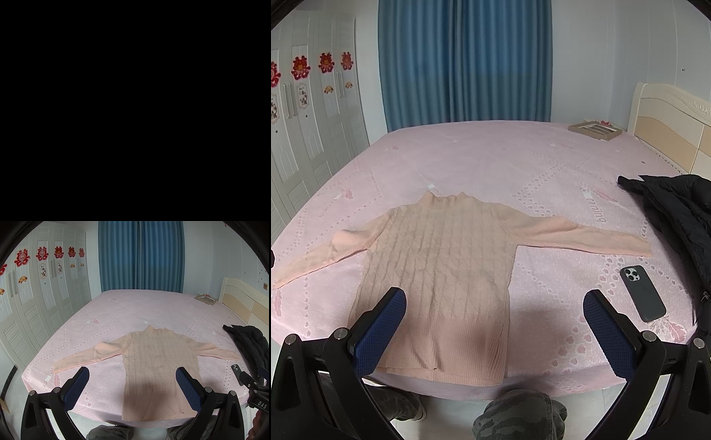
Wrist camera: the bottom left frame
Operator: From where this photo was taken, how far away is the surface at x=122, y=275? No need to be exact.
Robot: Approximately 196 centimetres.
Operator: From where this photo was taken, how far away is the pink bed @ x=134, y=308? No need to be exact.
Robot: Approximately 93 centimetres.
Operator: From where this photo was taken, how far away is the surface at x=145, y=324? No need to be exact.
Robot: Approximately 71 centimetres.
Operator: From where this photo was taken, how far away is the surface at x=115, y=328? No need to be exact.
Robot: Approximately 68 centimetres.
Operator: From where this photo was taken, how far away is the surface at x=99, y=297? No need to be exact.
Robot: Approximately 130 centimetres.
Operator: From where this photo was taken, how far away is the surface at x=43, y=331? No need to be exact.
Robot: Approximately 110 centimetres.
